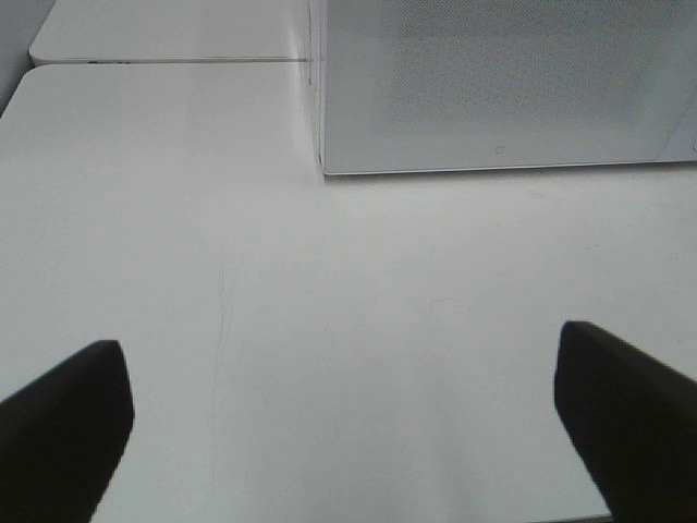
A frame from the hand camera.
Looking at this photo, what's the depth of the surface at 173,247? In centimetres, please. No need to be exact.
approximately 48 centimetres
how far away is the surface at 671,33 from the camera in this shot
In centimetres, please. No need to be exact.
approximately 44 centimetres
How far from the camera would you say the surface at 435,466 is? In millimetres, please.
approximately 355 millimetres
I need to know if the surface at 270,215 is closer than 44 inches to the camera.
yep
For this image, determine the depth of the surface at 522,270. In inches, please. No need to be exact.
approximately 18 inches
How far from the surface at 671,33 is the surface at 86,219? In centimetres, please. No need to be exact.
approximately 53 centimetres
